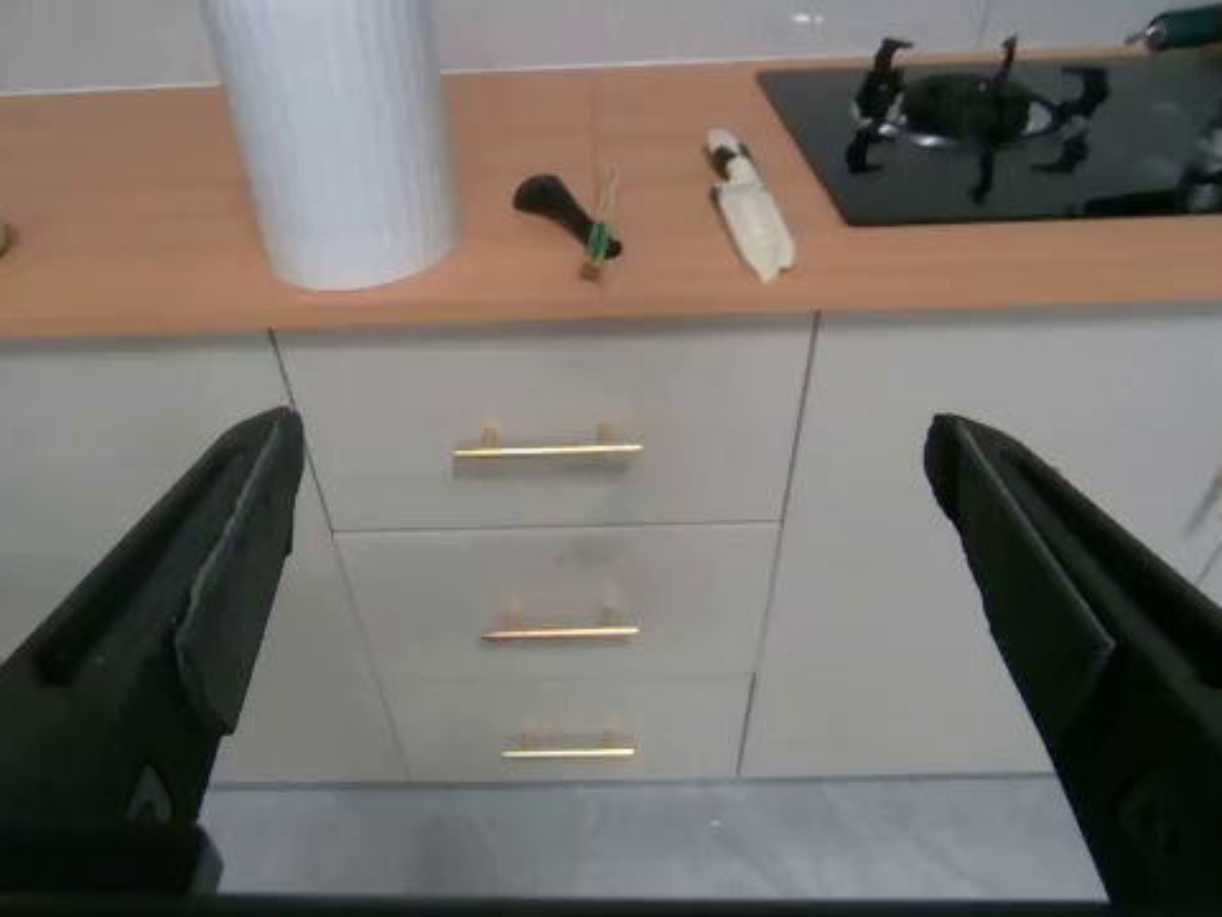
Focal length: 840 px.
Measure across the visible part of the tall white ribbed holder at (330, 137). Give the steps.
True size ≈ 12.8 cm
Edge pixels: (244, 150), (443, 121)
Size in the image = √((443 − 244)² + (150 − 121)²) = 201 px
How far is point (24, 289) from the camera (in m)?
0.592
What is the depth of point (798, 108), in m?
0.816
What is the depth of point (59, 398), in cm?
63.0
